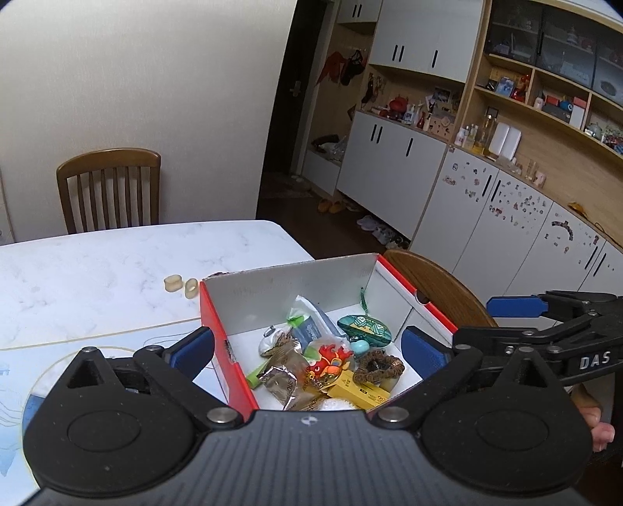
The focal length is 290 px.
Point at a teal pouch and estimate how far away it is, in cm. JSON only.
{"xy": [364, 329], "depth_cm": 40.3}
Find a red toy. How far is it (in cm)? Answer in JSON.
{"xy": [331, 356], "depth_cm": 33.4}
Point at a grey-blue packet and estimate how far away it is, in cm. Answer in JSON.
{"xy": [312, 329], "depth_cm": 38.8}
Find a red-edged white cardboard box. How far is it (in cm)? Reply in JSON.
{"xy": [288, 292], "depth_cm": 41.1}
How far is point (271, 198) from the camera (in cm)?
274.3
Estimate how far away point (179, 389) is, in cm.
6.8
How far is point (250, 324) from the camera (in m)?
0.407
